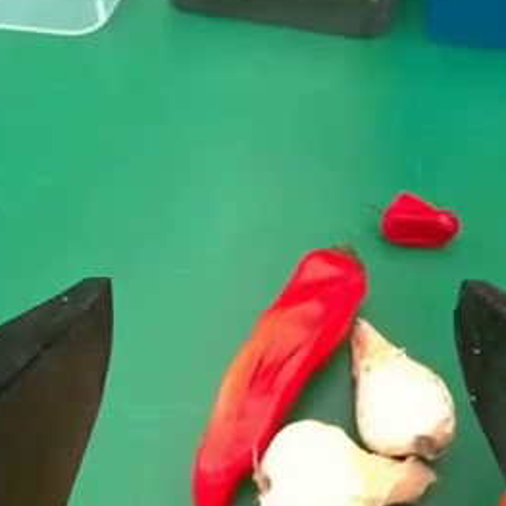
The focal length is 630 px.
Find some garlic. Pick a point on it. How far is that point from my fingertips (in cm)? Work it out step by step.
Where the fingertips would meet: pixel (284, 309), depth ≈ 11.0 cm
Garlic: pixel (399, 393), depth ≈ 23.6 cm
Ahead = object depth - fingertip depth = 23.6 - 11.0 = 12.6 cm
Right of the fingertips ≈ 5.5 cm
Down from the fingertips ≈ 5.4 cm
Straight-line distance = √(ahead² + right² + down²) = √(12.6² + 5.5² + 5.4²) = 14.8 cm
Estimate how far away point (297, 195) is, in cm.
35.5
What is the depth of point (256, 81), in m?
0.43
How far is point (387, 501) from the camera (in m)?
0.22
